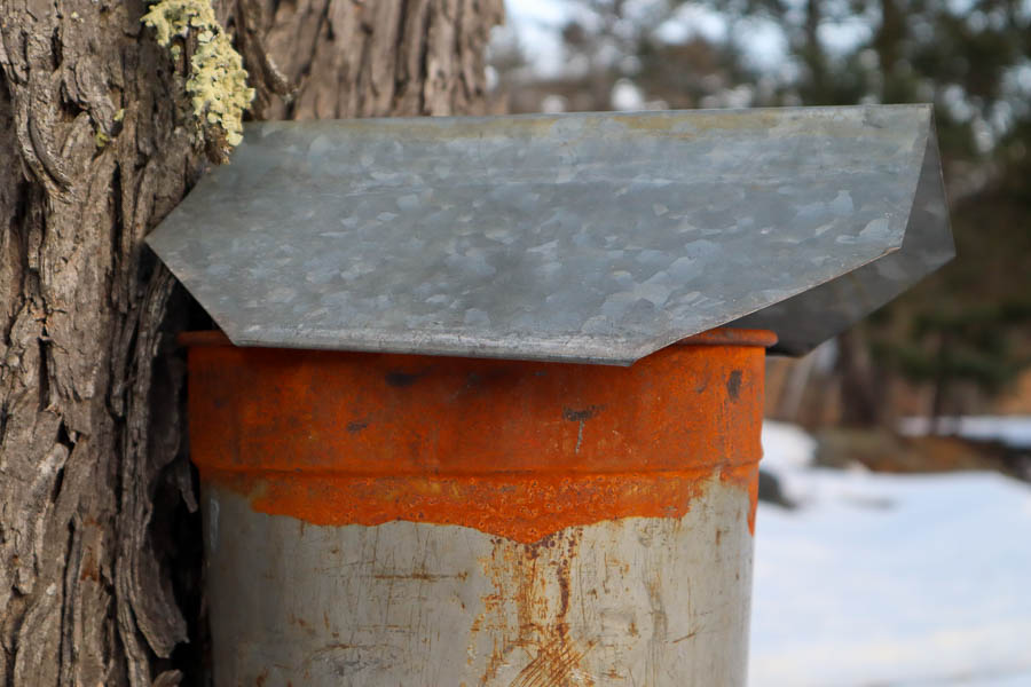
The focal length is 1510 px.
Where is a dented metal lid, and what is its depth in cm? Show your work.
Position in the image: (560, 231)
Edge pixels: (154, 249), (944, 208)
Span in pixels = sqrt((944 - 154)^2 + (249 - 208)^2) = 791 px
True span ≈ 35.5 cm
Distance from the camera = focal length * true span / span in pixels = 1510 * 35.5 / 791 = 67.8 cm
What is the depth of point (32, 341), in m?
0.687
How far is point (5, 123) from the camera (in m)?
0.697
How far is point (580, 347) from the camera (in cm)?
60.8
